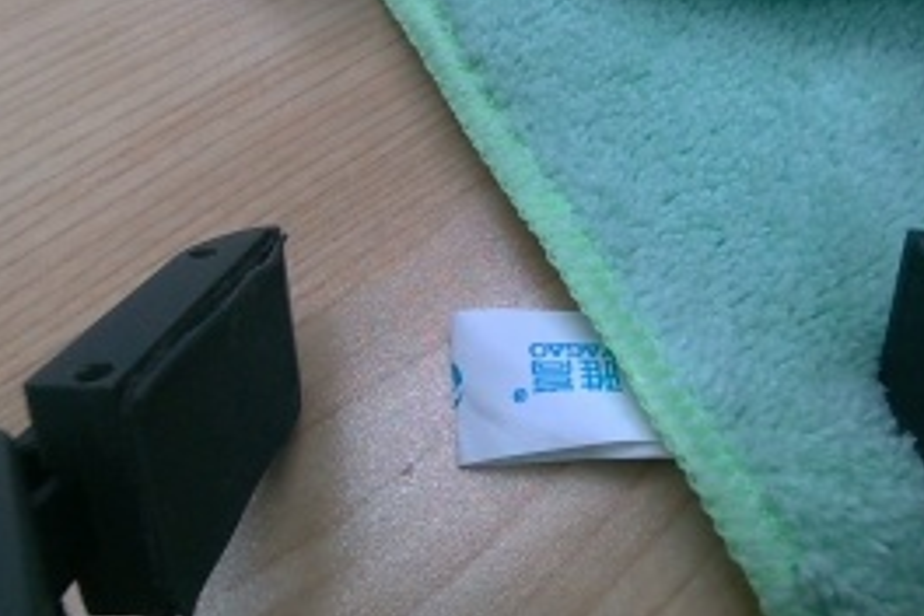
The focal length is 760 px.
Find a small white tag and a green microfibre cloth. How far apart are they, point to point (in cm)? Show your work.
Small white tag: at (544, 404), depth: about 9.4 cm
Green microfibre cloth: at (726, 131), depth: about 10.9 cm
Gap across the image: about 4.5 cm
Depth gap = 10.9 - 9.4 = 1.5 cm
Distance = sqrt(gap across the image^2 + depth gap^2) = sqrt(4.5^2 + 1.5^2) = 4.7 cm
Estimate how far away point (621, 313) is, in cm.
9.5
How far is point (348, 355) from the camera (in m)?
0.10
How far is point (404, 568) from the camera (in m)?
0.09
